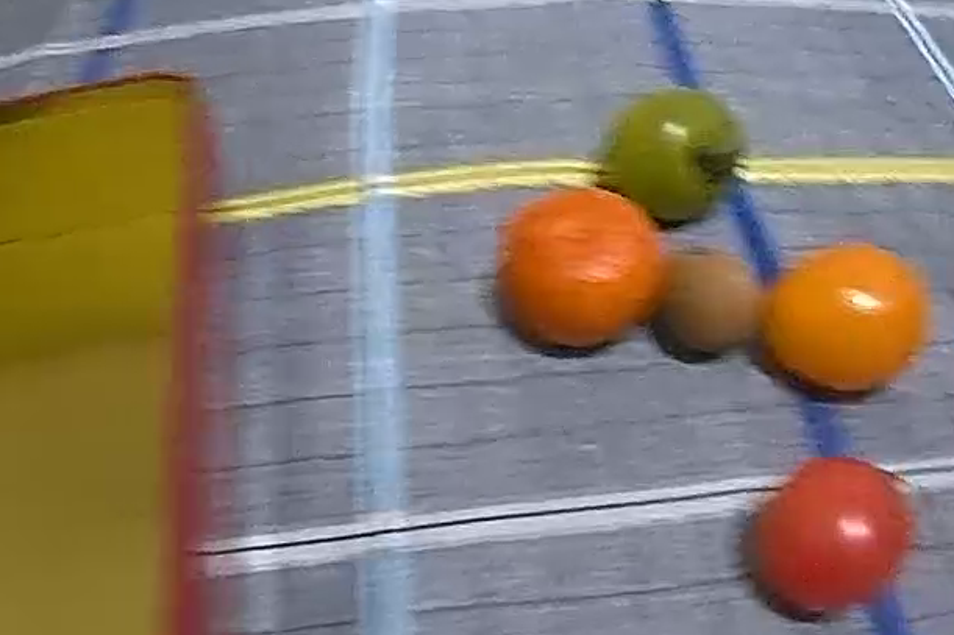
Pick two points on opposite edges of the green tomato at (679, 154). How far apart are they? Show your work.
Actual size ≈ 3.3 cm
Edge pixels: (617, 115), (724, 183)
Apparent size = sqrt((724 - 617)^2 + (183 - 115)^2) = 127 px
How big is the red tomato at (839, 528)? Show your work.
Actual size ≈ 3.4 cm
Edge pixels: (772, 596), (893, 476)
Apparent size = sqrt((893 - 772)^2 + (596 - 476)^2) = 170 px
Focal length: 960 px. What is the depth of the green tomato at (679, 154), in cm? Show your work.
Depth = focal length * actual size / apparent size = 960 * 3.3 / 127 = 24.9 cm
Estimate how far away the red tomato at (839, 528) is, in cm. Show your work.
Depth = focal length * actual size / apparent size = 960 * 3.4 / 170 = 19.2 cm
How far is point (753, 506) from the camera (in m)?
0.208
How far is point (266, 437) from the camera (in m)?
0.212
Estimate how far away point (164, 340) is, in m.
0.227
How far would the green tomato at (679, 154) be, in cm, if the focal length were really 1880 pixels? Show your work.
Depth = focal length * actual size / apparent size = 1880 * 3.3 / 127 = 48.9 cm
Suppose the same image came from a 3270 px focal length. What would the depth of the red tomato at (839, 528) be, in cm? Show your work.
Depth = focal length * actual size / apparent size = 3270 * 3.4 / 170 = 65.4 cm
